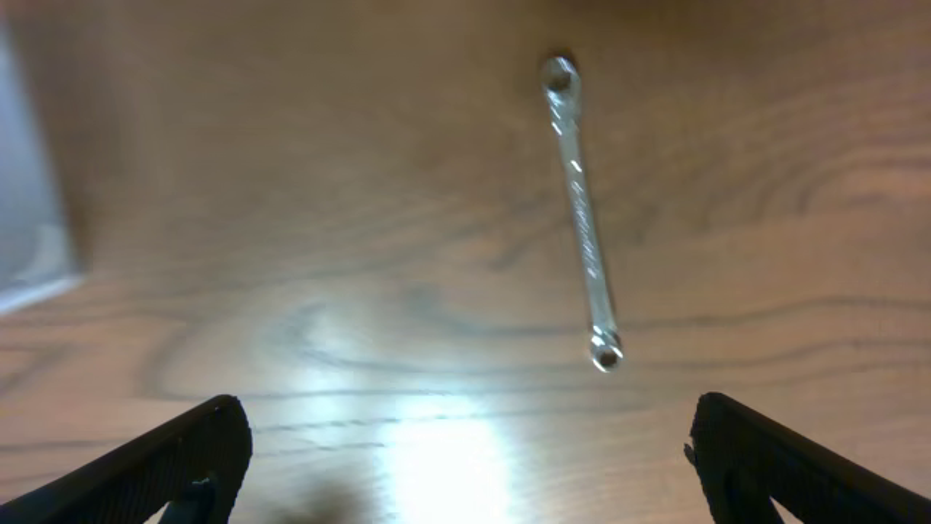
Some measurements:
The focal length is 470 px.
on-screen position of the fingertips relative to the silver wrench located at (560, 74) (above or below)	below
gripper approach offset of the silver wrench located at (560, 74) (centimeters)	18.6
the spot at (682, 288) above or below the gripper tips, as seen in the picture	above
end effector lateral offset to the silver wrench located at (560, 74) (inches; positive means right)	2.0
